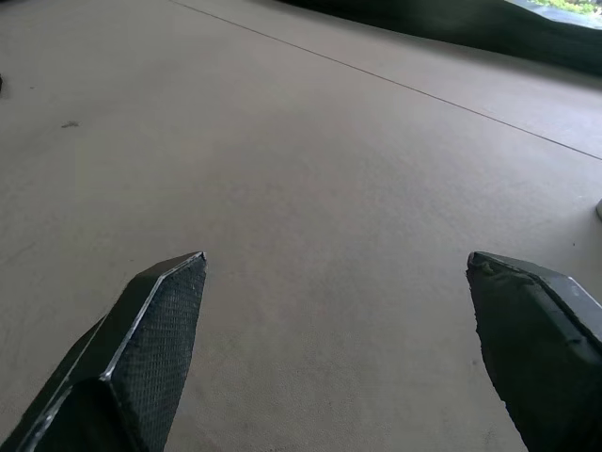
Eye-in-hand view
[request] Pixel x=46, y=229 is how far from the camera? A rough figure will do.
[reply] approximately 16 cm
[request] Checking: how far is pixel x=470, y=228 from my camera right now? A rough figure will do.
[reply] approximately 20 cm
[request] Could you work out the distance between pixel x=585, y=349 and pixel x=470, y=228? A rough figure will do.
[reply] approximately 15 cm
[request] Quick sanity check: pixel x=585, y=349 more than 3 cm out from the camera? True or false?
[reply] true
